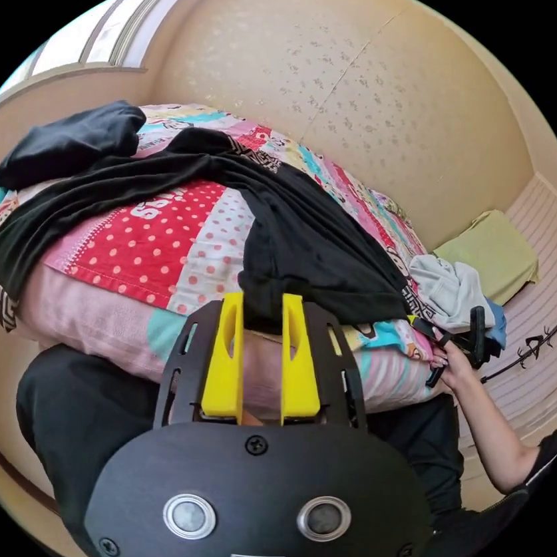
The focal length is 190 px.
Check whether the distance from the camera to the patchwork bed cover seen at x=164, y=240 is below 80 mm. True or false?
False.
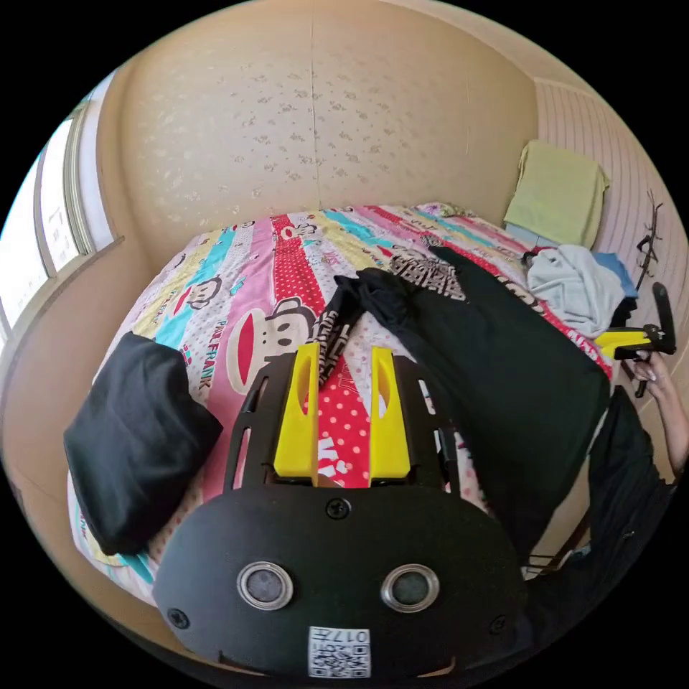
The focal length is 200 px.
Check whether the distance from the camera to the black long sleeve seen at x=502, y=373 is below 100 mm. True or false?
False.
